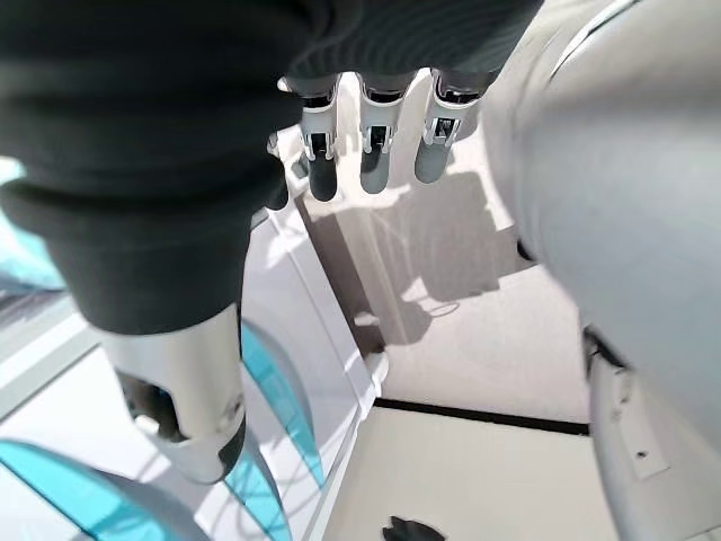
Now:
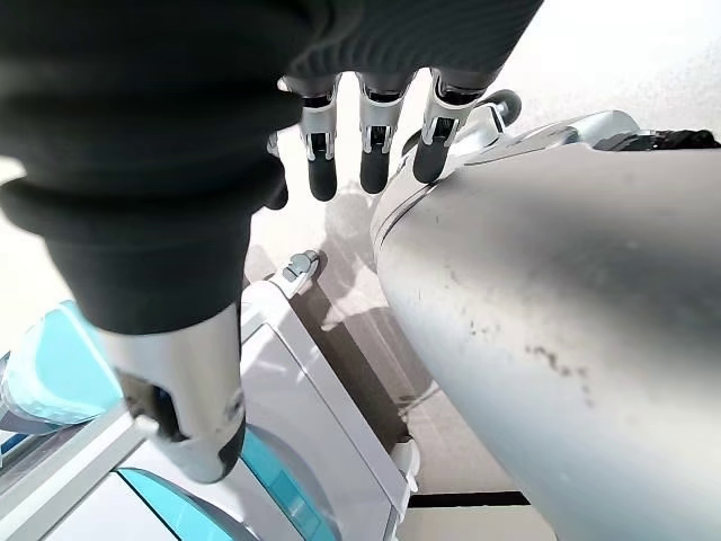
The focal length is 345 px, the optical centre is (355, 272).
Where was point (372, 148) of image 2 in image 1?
on the gripper
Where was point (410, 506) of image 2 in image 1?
[374, 406]
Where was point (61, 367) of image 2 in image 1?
hidden
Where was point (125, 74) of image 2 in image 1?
on the gripper
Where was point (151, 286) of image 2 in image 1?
on the gripper
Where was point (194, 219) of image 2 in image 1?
on the gripper
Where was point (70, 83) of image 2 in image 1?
on the gripper
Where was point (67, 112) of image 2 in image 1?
on the gripper
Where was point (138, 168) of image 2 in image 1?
on the gripper
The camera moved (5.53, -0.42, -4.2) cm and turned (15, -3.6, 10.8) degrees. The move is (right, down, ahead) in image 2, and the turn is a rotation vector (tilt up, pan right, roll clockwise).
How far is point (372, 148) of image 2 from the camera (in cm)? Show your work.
In image 1: it moves with the camera, so can't triangulate
Depth ≈ 15.4 cm
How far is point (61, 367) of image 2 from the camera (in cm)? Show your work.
In image 1: hidden, so can't triangulate
Depth ≈ 45.4 cm
